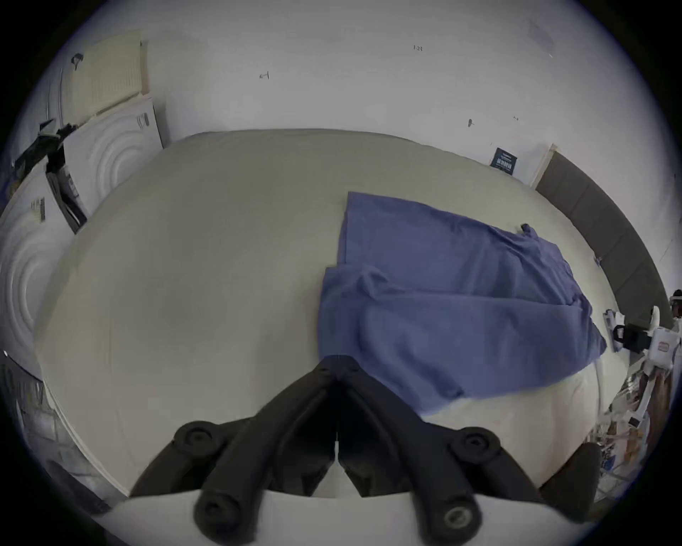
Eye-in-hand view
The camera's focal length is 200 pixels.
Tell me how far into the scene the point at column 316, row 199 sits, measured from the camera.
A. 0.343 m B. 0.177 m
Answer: A
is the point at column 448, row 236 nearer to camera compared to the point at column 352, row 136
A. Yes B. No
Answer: A
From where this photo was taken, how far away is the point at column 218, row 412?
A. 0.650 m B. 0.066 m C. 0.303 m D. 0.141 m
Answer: D
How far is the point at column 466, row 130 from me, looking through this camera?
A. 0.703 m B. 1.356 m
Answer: A
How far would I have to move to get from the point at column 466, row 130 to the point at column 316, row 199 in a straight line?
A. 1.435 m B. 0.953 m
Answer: B
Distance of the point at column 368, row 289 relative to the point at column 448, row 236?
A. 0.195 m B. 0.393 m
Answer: A
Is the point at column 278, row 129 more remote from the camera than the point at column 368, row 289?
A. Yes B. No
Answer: A
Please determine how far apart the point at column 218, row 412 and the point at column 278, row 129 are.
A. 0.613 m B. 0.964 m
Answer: B
